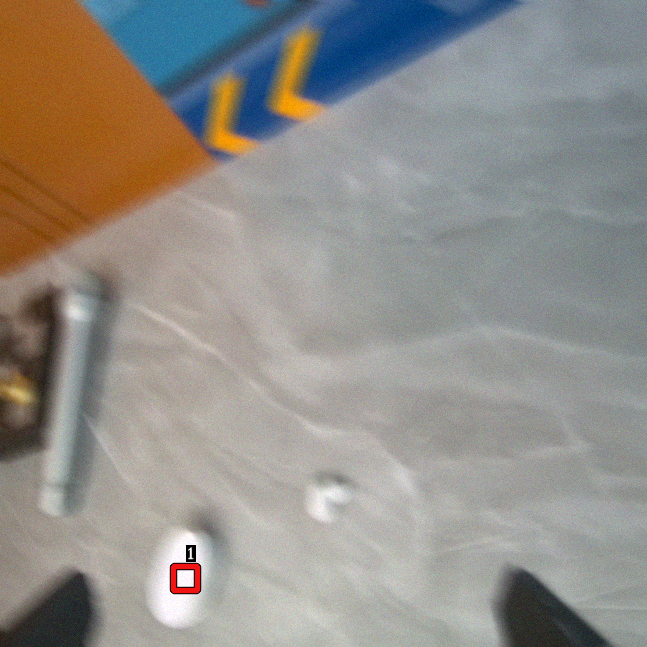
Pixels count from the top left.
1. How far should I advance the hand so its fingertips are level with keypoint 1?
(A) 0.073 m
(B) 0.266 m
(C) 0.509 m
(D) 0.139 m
D
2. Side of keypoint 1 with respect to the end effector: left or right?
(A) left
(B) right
A
